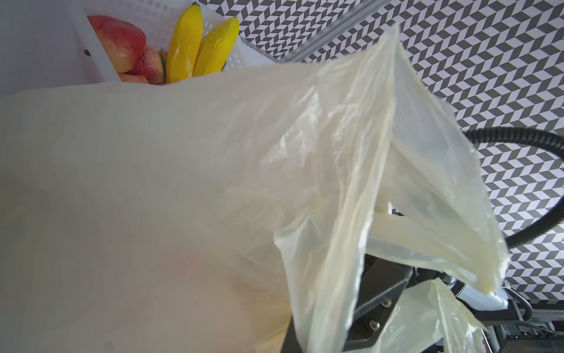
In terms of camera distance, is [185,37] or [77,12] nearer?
[77,12]

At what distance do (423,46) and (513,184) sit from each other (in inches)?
18.11

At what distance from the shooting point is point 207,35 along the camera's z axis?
34.1 cm

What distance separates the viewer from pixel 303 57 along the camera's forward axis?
73.7 centimetres

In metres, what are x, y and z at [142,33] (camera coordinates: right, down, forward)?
(-0.226, -0.209, 0.278)

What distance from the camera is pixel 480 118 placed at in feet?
1.90

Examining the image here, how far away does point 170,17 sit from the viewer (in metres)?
0.31

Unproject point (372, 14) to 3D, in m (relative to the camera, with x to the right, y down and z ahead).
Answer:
(0.223, -0.536, 0.635)

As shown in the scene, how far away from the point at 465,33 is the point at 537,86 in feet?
0.74

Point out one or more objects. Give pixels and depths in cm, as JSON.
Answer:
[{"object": "white basket", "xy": [95, 55], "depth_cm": 20.0}]

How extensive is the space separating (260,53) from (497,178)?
833 mm

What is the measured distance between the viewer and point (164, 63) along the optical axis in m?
0.32

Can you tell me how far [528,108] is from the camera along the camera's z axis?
0.53 meters

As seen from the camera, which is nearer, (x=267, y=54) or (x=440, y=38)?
(x=440, y=38)

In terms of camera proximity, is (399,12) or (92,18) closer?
(92,18)

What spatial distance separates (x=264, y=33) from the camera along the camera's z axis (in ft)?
2.00

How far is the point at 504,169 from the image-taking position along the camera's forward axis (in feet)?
1.89

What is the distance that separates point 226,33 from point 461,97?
0.65 meters
